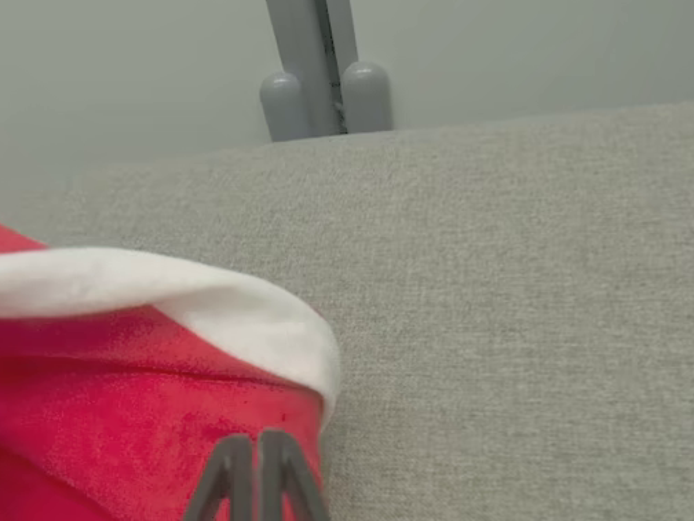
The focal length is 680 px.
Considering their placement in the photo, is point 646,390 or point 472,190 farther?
point 472,190

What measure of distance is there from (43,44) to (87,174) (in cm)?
35.4

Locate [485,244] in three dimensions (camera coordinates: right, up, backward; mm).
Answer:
(45, 4, -237)

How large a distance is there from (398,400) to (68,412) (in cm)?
9.1

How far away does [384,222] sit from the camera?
0.838 ft

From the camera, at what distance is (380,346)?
0.669ft

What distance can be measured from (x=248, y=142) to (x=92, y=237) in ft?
1.318

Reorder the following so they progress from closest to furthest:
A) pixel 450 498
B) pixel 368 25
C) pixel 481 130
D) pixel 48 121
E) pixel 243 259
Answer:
1. pixel 450 498
2. pixel 243 259
3. pixel 481 130
4. pixel 368 25
5. pixel 48 121

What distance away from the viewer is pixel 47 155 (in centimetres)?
69.7

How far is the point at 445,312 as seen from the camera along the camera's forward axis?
0.212 m

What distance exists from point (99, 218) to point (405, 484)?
194 millimetres

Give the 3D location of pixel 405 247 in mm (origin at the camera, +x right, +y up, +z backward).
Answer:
(20, 4, -242)

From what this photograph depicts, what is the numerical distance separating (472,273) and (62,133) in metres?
0.579

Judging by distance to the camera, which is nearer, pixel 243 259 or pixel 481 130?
pixel 243 259

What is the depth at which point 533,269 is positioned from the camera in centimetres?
22.3

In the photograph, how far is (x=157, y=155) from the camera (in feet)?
2.269

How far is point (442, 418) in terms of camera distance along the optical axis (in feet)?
0.594

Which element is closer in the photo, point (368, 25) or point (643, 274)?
point (643, 274)

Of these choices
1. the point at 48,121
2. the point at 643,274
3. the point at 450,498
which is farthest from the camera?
the point at 48,121

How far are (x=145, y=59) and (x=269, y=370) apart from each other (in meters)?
0.549

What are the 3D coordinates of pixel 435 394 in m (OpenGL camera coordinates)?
(0.024, -0.037, -0.188)

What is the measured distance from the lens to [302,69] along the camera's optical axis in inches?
24.58

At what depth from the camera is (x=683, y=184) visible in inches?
9.78
